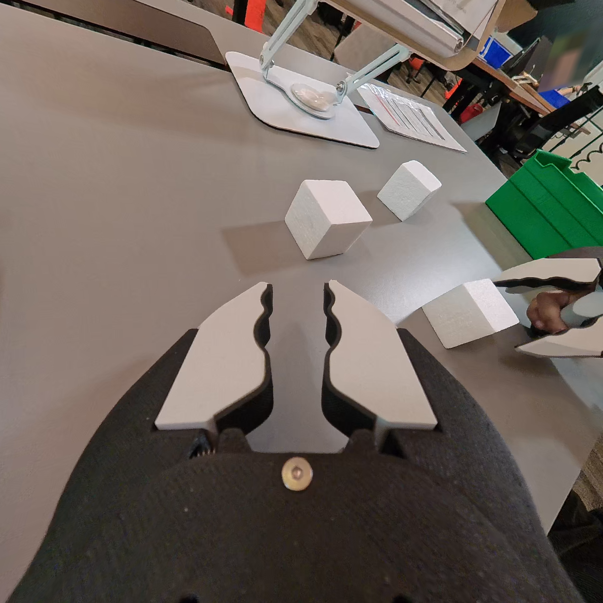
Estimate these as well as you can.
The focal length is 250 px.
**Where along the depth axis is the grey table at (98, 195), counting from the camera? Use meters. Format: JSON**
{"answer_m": 0.180}

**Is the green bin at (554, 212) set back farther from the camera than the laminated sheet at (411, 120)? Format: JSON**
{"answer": false}

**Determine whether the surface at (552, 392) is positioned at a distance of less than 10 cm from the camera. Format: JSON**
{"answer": false}

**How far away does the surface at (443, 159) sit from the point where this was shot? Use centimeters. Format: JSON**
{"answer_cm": 53.0}

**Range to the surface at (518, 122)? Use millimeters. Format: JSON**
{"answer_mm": 2563}

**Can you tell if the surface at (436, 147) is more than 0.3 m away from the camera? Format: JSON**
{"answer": true}

